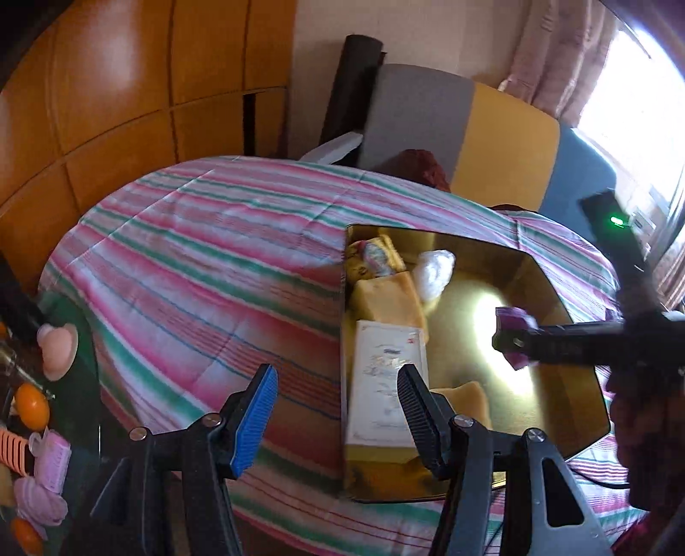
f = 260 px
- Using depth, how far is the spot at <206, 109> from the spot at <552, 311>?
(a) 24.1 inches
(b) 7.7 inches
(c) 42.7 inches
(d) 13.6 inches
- c
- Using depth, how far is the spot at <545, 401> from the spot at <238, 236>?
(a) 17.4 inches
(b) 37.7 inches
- a
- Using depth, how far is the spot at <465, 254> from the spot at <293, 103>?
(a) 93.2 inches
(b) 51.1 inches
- b
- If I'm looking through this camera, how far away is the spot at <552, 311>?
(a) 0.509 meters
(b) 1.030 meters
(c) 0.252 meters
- c
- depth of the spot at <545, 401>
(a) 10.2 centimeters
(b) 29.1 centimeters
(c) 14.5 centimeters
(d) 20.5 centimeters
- d
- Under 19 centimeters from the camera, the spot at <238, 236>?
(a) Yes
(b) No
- b
